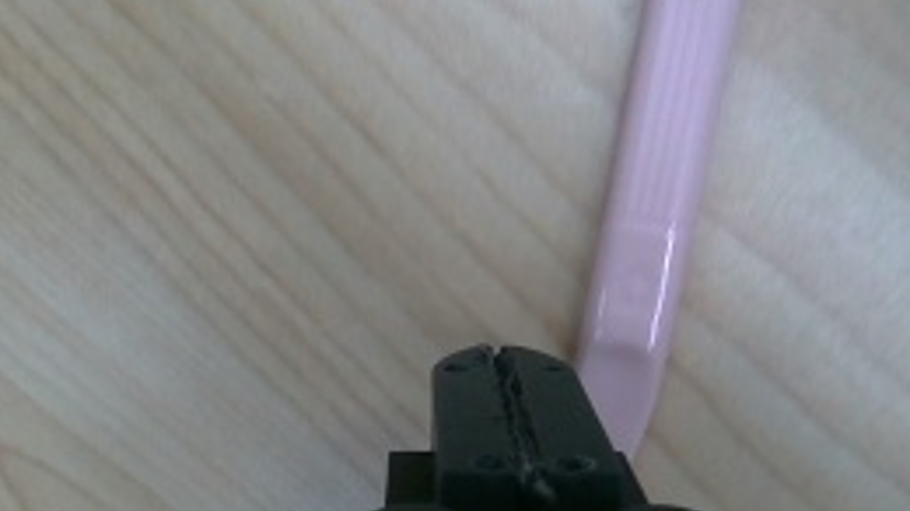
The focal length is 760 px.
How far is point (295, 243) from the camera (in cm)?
12.1
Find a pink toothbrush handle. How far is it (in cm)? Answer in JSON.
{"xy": [635, 323], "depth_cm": 11.3}
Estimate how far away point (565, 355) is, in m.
0.116
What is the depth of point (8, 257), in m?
0.131
